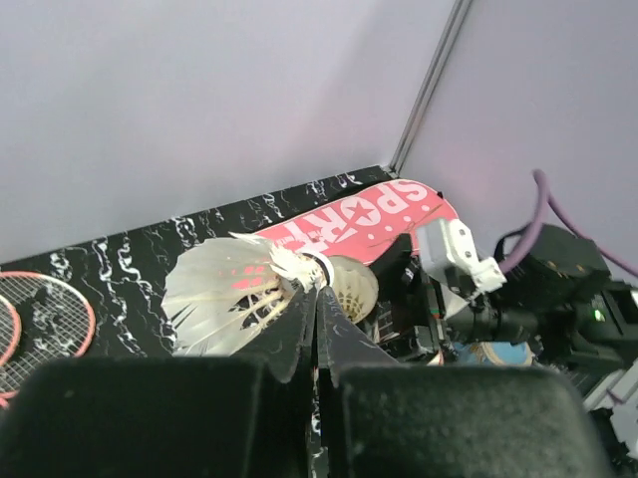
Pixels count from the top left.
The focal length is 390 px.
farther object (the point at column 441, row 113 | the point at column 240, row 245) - the point at column 441, row 113
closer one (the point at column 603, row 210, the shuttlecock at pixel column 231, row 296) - the shuttlecock at pixel column 231, row 296
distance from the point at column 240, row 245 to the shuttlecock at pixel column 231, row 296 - 2.2 cm
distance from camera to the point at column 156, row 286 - 71.8 cm
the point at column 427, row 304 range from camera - 32.0 cm
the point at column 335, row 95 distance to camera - 85.6 cm
